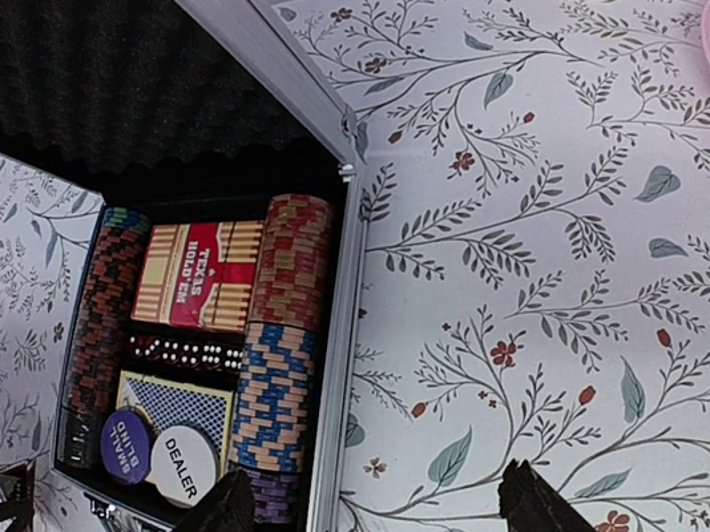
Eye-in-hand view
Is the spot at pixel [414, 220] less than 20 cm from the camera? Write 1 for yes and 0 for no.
0
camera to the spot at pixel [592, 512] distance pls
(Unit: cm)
About 17.3 cm.
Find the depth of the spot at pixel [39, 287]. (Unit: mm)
The camera is 353 mm from the spot at pixel [39, 287].
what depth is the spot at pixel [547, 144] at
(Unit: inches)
The spot at pixel [547, 144] sits about 9.5 in away.
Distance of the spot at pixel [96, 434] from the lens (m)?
About 0.240 m from the camera.
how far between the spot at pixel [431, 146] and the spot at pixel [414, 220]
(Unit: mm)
approx 49 mm
